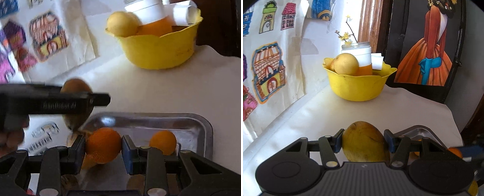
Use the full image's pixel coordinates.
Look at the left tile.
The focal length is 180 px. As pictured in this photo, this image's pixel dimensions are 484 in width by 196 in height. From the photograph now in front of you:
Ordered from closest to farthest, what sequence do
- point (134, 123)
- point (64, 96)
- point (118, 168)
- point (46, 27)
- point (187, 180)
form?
point (187, 180)
point (64, 96)
point (118, 168)
point (134, 123)
point (46, 27)

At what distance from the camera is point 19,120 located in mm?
185

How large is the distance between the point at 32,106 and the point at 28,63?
270mm

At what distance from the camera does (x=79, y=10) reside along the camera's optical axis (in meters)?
0.395

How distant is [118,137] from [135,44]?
9.37 inches

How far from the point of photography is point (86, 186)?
215 millimetres

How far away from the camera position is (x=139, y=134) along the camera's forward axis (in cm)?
26.6

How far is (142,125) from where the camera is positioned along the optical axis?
0.905 feet

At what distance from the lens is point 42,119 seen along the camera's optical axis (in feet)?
1.162

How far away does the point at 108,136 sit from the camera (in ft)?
0.452

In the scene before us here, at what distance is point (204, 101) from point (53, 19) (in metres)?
0.351

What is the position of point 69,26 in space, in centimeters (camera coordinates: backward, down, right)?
(-39.7, -16.7, -11.5)

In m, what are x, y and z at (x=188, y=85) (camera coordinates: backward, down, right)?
(-0.330, -0.024, 0.126)

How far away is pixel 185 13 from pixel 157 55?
113 mm

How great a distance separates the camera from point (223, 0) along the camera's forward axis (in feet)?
1.435

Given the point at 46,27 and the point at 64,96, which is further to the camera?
the point at 46,27

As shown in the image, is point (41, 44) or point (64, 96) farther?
point (41, 44)

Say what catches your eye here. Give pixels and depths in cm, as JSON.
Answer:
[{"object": "yellow pear", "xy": [121, 24], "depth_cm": 32.8}, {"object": "metal tray", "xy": [200, 123], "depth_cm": 23.3}, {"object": "mango", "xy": [76, 86], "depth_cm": 23.9}, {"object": "bowl", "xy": [160, 49], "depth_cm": 33.1}, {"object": "small orange", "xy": [103, 145], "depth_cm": 13.4}]
